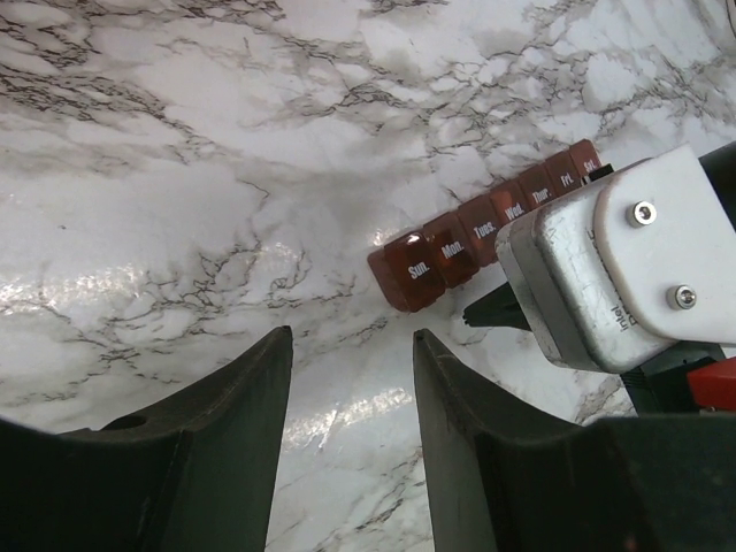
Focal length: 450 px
### Camera distance of pixel (235, 225) (mm)? Number only.
225

### what is distance between pixel (5, 403) and pixel (235, 225)
Give it in mm. Number only.
119

### Give me the depth of pixel (5, 403). Give it in mm. Number only.
177

### Which of the two, pixel (342, 424) or pixel (702, 294), is further from the camera?
pixel (342, 424)

### Not the pixel distance, the real one: how far is pixel (319, 185) from pixel (369, 330) (mm)? Number only.
85

### Distance of pixel (369, 330) from the lens (mm)? Number only.
254

